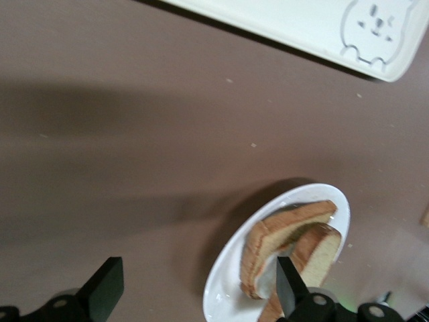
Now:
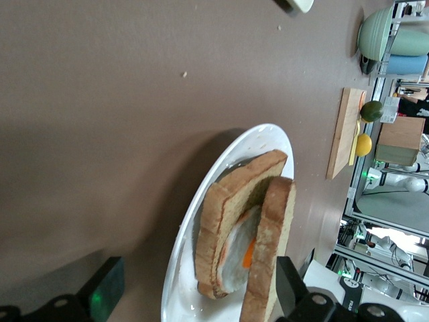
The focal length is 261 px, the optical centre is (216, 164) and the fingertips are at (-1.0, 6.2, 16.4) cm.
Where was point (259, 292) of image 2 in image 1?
[275, 306]
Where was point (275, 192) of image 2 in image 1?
[308, 239]
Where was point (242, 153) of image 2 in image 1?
[291, 201]
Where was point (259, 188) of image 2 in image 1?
[301, 229]
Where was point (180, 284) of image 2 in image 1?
[225, 278]
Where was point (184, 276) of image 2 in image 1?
[230, 274]
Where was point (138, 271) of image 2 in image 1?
[198, 261]
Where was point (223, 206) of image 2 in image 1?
[261, 239]
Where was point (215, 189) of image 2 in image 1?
[258, 225]
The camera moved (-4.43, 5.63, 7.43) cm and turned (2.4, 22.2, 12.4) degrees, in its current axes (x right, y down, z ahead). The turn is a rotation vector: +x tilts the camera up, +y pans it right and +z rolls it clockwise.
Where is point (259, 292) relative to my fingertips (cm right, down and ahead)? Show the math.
In image 1: (275, 306)
Lens distortion: small
Corrected for the turn = (275, 306) rotated by (-2.4, -22.2, -12.4) degrees = (204, 310)
Parallax in x = 204 − 259 = -55 px
Pixels from centre = 204 − 216 = -12 px
Depth = (focal length × move right − pixels from centre × move ahead) / parallax = (261 × (-4.43) − (-12) × 7.43) / (-55) = (-1156.23 − (-89.16)) / (-55) = -1067.07 / (-55) = 19.4 cm
Right of the camera = (x − centre x) × depth / focal length = (259 − 216) × 19.4 / 261 = 3.2 cm
Down from the camera = (y − centre y) × depth / focal length = (292 − 164) × 19.4 / 261 = 9.5 cm
Offset = (right, down, depth) − fingertips = (3.2, 9.5, 19.4) − (-1.0, 6.2, 16.4) = (4.2, 3.3, 3.0) cm
Between the fingers? no
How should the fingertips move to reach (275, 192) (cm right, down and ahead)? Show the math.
In image 1: (308, 239)
Lens distortion: small
Corrected for the turn = (308, 239) rotated by (-2.4, -22.2, -12.4) degrees = (219, 236)
Parallax in x = 219 − 275 = -56 px
Pixels from centre = 219 − 216 = 3 px
Depth = (focal length × move right − pixels from centre × move ahead) / parallax = (261 × (-4.43) − 3 × 7.43) / (-56) = (-1156.23 − 22.29) / (-56) = -1178.52 / (-56) = 21.0 cm
Right of the camera = (x − centre x) × depth / focal length = (275 − 216) × 21.0 / 261 = 4.7 cm
Down from the camera = (y − centre y) × depth / focal length = (192 − 164) × 21.0 / 261 = 2.3 cm
Offset = (right, down, depth) − fingertips = (4.7, 2.3, 21.0) − (-1.0, 6.2, 16.4) = (5.7, -3.9, 4.6) cm
Between the fingers? no
